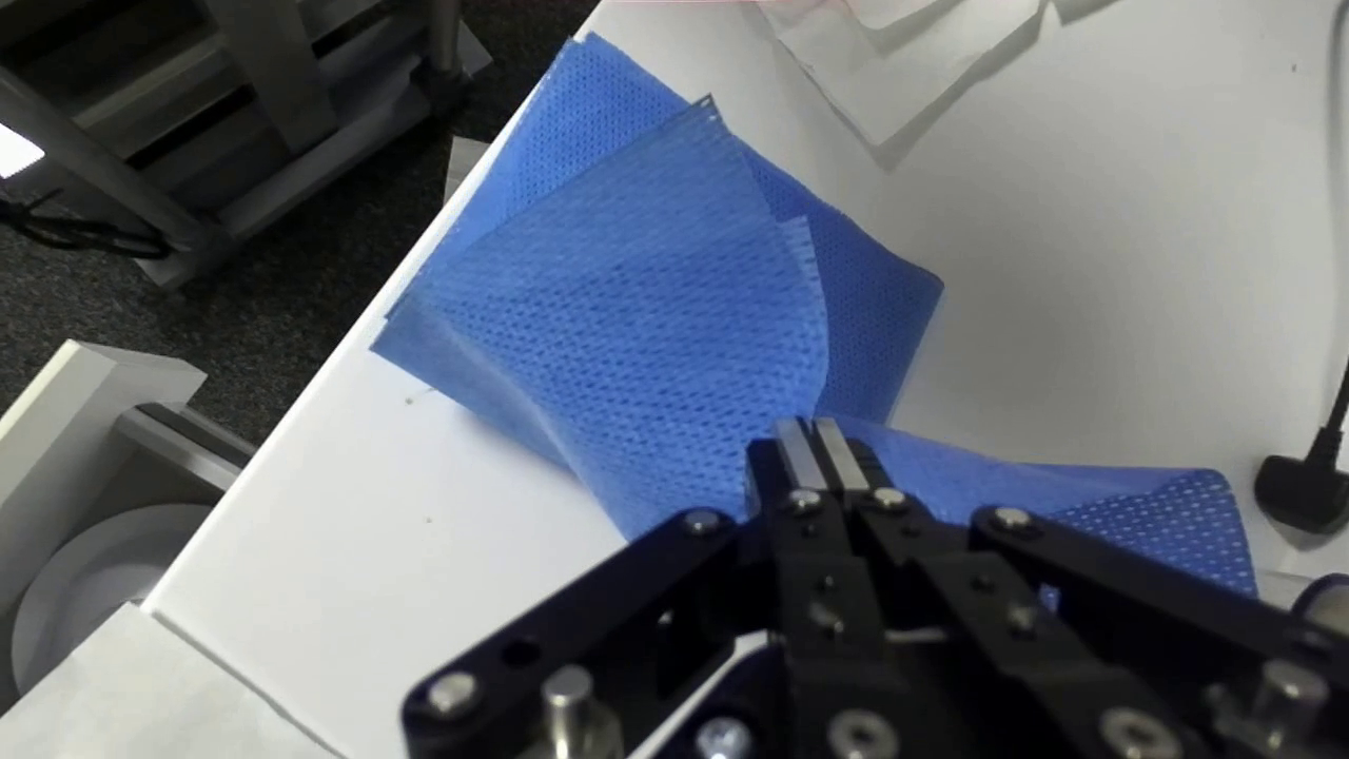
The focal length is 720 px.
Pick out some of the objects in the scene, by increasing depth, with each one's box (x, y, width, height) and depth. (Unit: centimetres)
1. white paper sheet: [0, 605, 333, 154]; 28.7 cm
2. white paper sheet: [759, 0, 281, 145]; 40.2 cm
3. black power plug: [1254, 427, 95, 107]; 46.1 cm

